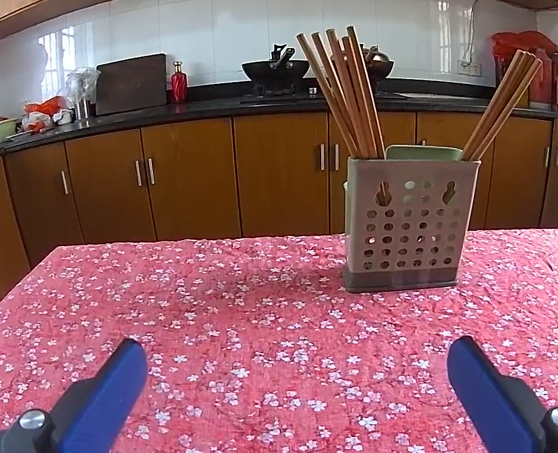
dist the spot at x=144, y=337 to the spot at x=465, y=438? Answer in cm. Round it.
Looks like 28 centimeters.
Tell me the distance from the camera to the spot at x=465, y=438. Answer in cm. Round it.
Close to 19 centimeters.
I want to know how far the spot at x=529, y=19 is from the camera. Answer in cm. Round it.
170 centimeters, roughly.
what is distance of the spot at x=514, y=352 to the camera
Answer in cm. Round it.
Roughly 26 centimeters from the viewpoint.
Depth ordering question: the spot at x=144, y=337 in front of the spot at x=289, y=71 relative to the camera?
Yes
